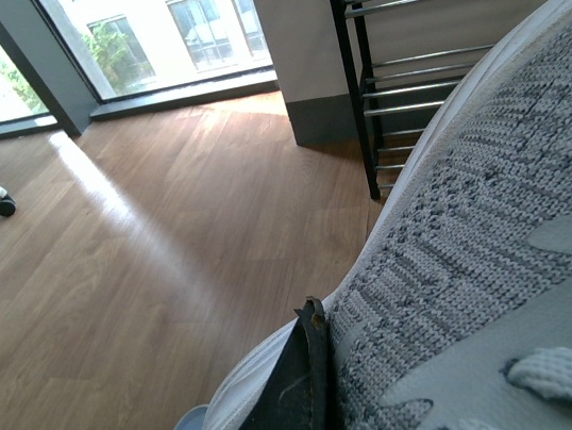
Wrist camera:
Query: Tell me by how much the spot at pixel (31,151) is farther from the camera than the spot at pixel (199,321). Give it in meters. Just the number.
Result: 0.898
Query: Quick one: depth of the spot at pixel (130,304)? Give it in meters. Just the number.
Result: 0.804
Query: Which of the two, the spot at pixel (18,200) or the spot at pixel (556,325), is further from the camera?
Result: spot at pixel (18,200)
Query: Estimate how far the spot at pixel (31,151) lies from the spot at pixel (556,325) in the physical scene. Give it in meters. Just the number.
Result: 1.877
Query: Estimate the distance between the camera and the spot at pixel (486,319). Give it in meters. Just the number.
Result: 0.069
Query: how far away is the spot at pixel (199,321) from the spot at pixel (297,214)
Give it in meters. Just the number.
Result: 0.280
